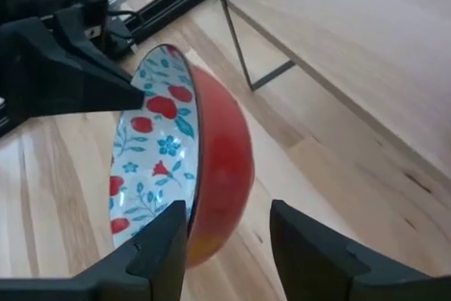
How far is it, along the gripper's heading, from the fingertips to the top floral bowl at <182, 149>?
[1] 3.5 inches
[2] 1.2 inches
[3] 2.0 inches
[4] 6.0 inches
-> [1]
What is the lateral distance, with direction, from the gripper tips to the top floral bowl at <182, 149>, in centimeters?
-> left by 2.0 centimeters
